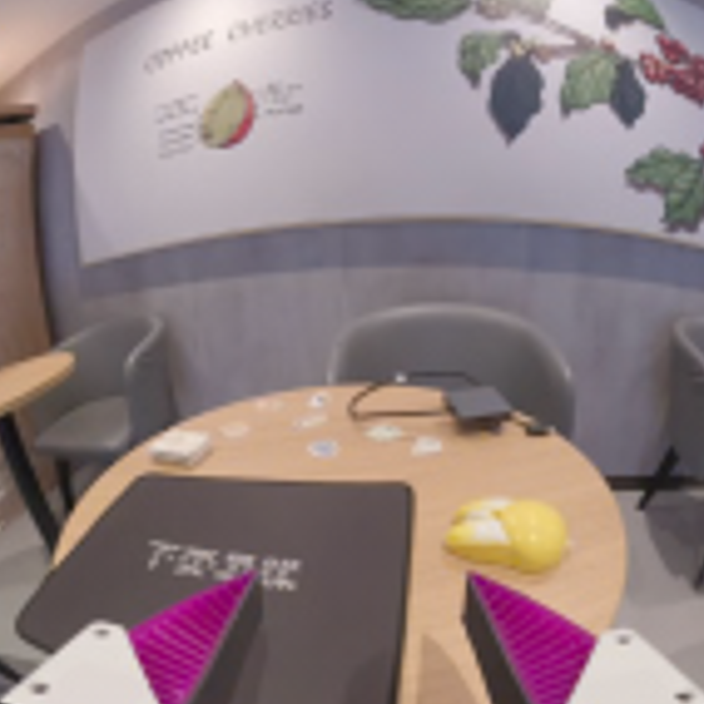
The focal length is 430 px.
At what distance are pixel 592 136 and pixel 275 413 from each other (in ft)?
4.344

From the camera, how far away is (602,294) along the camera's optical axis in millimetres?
1345

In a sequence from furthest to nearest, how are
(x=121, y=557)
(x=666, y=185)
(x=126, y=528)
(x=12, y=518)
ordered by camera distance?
(x=12, y=518) > (x=666, y=185) > (x=126, y=528) > (x=121, y=557)

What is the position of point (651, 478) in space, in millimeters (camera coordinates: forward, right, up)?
(1518, 1327, -499)

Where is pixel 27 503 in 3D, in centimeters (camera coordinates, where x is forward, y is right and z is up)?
(100.4, -102.4, -41.5)

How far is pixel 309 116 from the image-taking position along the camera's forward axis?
1.306 metres

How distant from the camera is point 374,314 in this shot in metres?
1.273

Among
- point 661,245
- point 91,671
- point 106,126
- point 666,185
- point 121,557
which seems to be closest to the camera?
point 91,671

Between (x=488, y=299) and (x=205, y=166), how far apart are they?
44.03 inches

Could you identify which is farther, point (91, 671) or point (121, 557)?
point (121, 557)

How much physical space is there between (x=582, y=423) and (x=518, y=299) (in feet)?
1.872

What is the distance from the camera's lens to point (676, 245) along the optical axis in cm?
120.3

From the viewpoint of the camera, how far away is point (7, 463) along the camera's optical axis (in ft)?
3.133

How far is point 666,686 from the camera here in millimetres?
52

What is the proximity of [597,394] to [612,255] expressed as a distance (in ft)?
1.760

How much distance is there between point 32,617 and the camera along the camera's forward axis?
226 mm

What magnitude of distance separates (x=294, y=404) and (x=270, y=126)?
45.04 inches

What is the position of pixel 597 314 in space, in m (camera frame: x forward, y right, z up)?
(1.371, 0.866, 0.164)

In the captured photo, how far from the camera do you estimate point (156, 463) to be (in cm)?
47.3

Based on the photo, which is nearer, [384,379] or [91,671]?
[91,671]

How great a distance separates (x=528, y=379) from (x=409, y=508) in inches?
34.41

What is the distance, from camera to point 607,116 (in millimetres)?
1087

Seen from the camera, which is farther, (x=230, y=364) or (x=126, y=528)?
(x=230, y=364)
